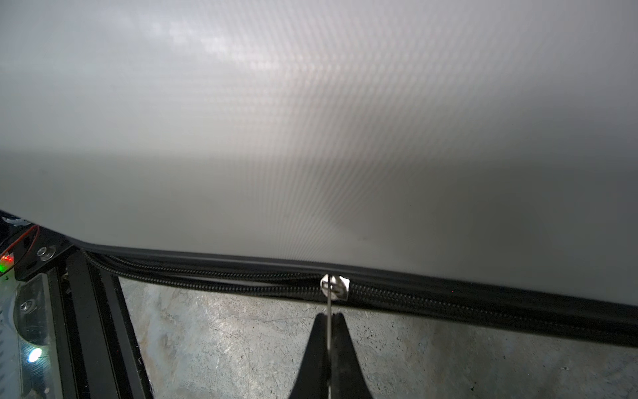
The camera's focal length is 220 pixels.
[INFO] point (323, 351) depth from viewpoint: 3 inches
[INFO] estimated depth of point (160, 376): 8 inches
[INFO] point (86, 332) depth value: 9 inches
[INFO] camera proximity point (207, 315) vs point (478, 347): point (478, 347)
